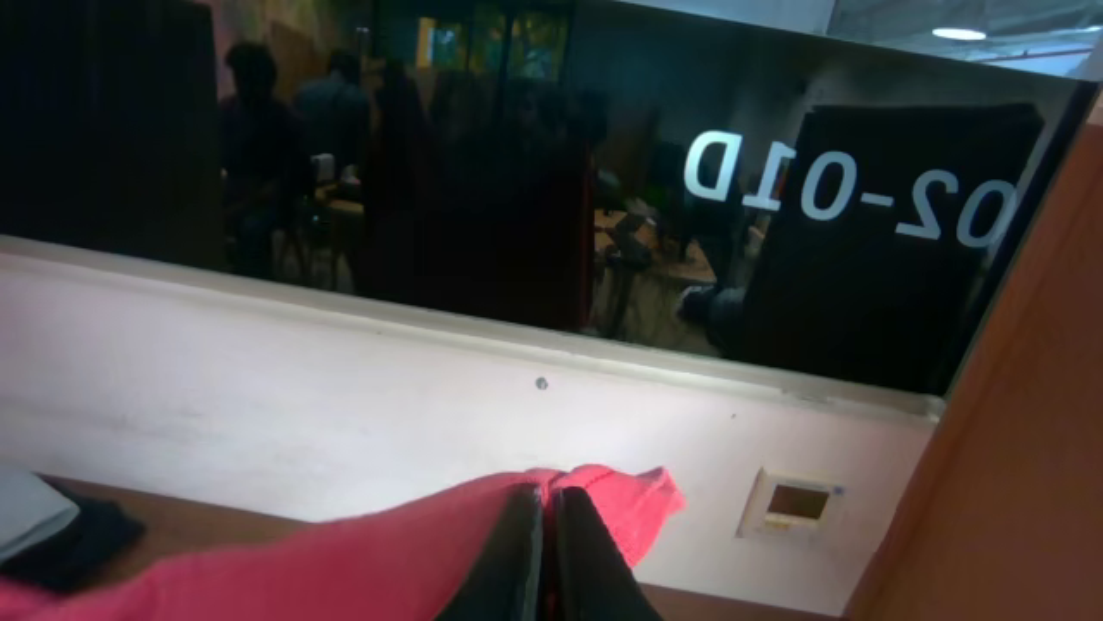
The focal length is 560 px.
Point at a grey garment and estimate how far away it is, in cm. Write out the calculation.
Position in the image: (331, 102)
Edges: (307, 133), (370, 113)
Apparent size = √((370 - 307)² + (133 - 113)²) = 66 px
Physical size ≈ 9.1 cm
Depth = focal length · physical size / apparent size = 560 · 9.1 / 66 = 77.2 cm
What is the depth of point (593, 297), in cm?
79.6
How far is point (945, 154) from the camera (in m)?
0.70
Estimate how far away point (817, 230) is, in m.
0.74
